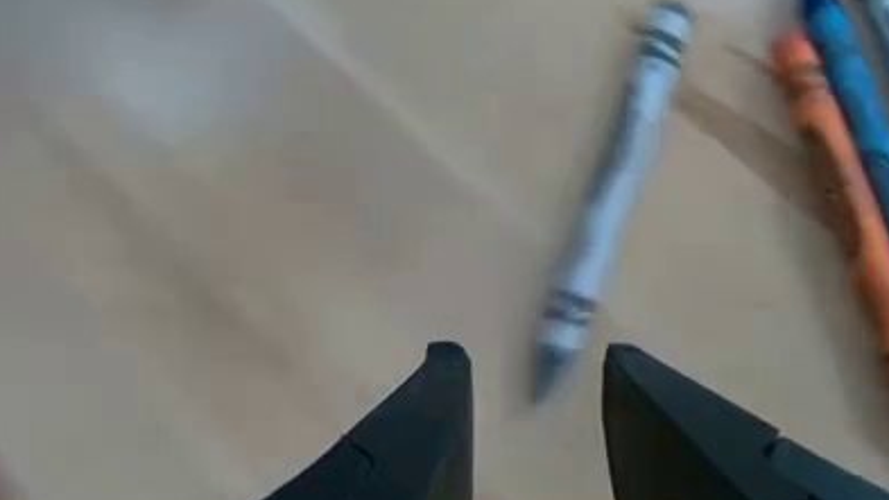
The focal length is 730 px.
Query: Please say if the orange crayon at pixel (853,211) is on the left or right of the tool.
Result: Right
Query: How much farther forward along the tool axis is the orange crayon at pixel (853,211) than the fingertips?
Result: About 0.044 meters
